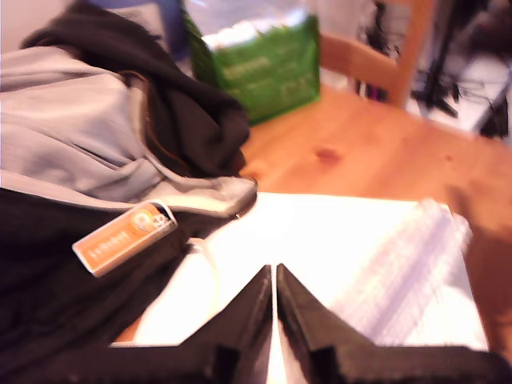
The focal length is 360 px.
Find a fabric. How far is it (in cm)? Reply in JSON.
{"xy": [198, 132], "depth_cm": 42.4}
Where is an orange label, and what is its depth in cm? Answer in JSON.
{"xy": [141, 226], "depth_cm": 39.3}
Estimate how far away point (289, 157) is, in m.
0.488
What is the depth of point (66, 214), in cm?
35.3
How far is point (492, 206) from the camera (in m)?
0.407
